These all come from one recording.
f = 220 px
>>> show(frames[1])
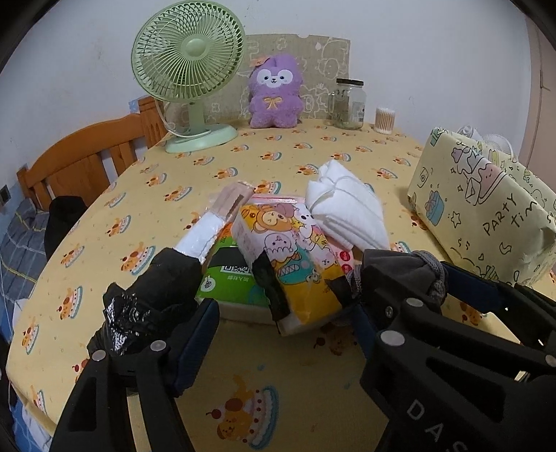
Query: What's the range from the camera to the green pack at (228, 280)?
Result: 12.4cm
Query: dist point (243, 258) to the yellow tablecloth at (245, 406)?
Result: 8.8cm
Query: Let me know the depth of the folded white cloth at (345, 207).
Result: 15.6cm
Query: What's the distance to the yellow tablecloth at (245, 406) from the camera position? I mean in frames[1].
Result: 8.6cm
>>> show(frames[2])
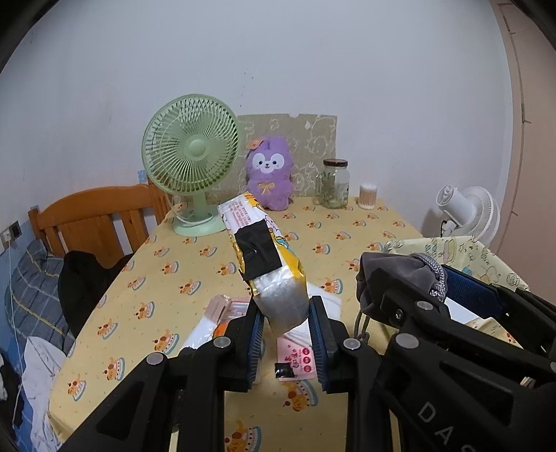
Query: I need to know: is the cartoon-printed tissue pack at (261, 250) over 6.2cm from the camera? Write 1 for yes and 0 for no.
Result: 1
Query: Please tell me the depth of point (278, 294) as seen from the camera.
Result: 8.8cm
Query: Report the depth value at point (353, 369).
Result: 6.0cm
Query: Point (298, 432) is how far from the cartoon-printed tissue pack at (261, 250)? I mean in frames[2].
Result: 18.3cm
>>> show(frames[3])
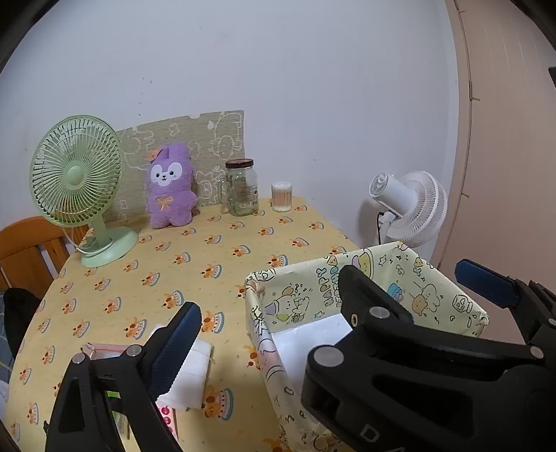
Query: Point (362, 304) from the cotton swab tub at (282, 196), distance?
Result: 51.1cm
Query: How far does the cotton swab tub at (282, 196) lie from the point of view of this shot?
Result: 57.9cm
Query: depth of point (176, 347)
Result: 8.1cm
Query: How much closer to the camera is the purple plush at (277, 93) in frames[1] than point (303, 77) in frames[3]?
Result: 9.7cm
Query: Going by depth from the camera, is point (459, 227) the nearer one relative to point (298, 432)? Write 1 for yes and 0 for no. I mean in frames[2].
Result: 0
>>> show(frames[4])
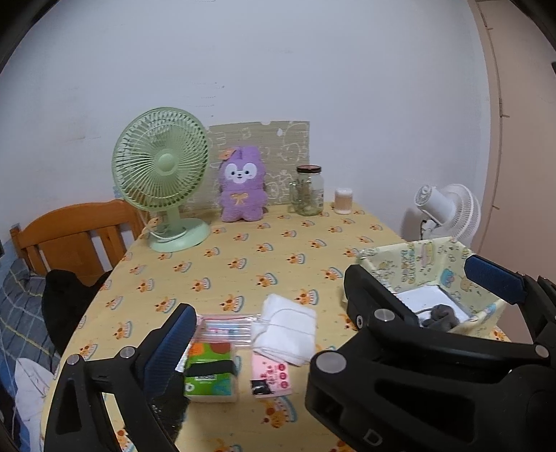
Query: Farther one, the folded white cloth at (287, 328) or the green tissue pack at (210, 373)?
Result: the folded white cloth
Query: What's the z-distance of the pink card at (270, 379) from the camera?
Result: 19.6cm
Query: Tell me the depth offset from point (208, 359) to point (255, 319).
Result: 6.1cm
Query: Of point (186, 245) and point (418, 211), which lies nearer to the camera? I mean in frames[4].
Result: point (186, 245)
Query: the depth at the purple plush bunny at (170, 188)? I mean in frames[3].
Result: 50.0cm
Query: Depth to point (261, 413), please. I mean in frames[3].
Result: 15.5cm
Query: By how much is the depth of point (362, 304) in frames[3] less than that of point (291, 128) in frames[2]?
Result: 56.8cm
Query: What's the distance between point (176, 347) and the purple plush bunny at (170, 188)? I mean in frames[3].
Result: 49.6cm
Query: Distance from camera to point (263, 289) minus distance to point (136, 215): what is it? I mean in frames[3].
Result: -38.9cm
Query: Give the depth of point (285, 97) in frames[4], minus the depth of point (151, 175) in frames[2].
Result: 22.5cm
